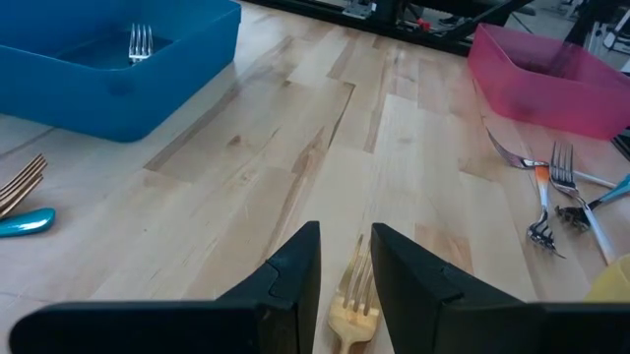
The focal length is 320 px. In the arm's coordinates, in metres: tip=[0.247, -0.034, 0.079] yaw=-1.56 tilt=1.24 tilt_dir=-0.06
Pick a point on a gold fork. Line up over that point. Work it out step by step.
Gold fork: at (353, 299)
Where the gripper would land: (303, 350)
Offset right in the image ≈ 0.028 m
Offset up in the image ≈ 0.030 m
Image right, in the arm's axes = (cos(yaw), sin(yaw)) = (cos(-1.56), sin(-1.56)) = (0.011, -1.000)
Image up, in the arm's axes = (-sin(yaw), cos(yaw)) = (1.000, 0.011)
Move = offset right · image right + offset up · image up = 0.028 · (0.011, -1.000) + 0.030 · (1.000, 0.011) = (0.030, -0.028) m
Goal = tip + move = (0.247, -0.034) + (0.030, -0.028) = (0.277, -0.062) m
Distance to move = √(0.030² + (-0.028)²) = 0.041 m
Lined up to begin with (within 0.02 m)? 0.041 ≥ 0.02, so no
